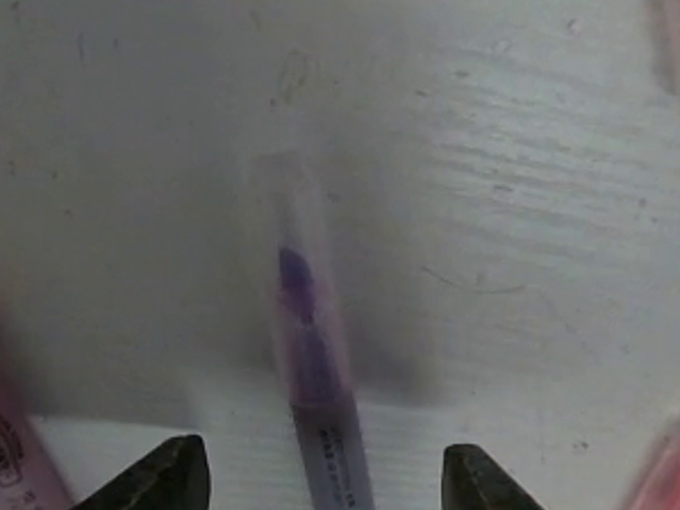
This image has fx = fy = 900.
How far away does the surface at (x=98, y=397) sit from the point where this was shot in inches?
6.0 in.

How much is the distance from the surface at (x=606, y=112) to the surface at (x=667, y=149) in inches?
0.5 in.

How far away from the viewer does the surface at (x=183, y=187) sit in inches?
5.3 in.

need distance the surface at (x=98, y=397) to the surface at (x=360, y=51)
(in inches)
2.9 in.

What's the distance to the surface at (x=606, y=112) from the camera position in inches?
5.3 in.

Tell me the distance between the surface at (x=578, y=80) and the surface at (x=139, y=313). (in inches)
3.0 in.

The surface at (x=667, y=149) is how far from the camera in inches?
5.4 in.

